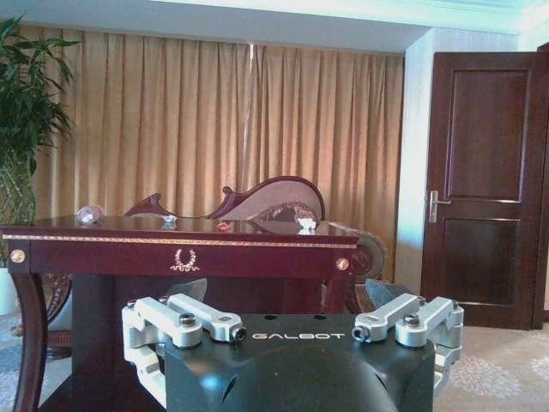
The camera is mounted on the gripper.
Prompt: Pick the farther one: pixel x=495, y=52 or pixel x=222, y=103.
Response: Pixel x=222, y=103 sits farther back.

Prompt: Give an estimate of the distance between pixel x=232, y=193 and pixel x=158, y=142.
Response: Just about 0.99 metres.

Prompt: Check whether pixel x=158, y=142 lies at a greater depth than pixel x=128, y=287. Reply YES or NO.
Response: YES

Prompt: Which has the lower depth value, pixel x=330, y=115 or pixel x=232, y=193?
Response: Should be pixel x=232, y=193.

